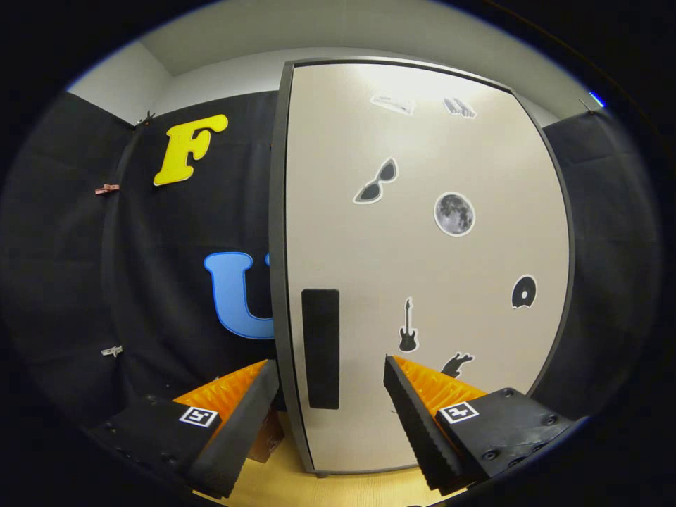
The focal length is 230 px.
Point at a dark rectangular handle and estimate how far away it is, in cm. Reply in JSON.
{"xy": [321, 348], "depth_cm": 20.7}
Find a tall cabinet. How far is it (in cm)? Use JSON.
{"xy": [430, 267], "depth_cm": 20.1}
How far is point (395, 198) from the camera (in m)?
0.201
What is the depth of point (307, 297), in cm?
20.6
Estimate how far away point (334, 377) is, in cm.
20.8
